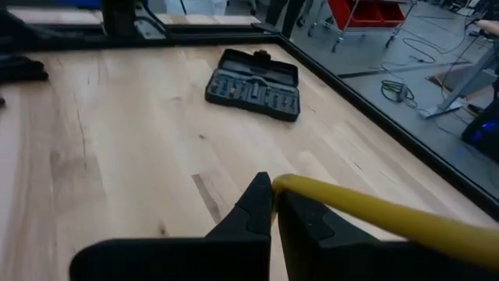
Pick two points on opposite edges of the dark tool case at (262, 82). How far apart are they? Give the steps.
True span ≈ 15.5 cm
Edge pixels: (214, 71), (298, 91)
Span in pixels = √((298 - 214)² + (91 - 71)²) = 86 px
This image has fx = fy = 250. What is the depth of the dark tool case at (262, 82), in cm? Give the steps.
Depth = focal length × true span / span in pixels = 250 × 15.5 / 86 = 45.1 cm
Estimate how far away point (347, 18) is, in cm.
270.4
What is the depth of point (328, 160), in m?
0.37
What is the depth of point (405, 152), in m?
0.42
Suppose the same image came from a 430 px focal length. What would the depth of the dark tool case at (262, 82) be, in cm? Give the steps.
Depth = focal length × true span / span in pixels = 430 × 15.5 / 86 = 77.5 cm
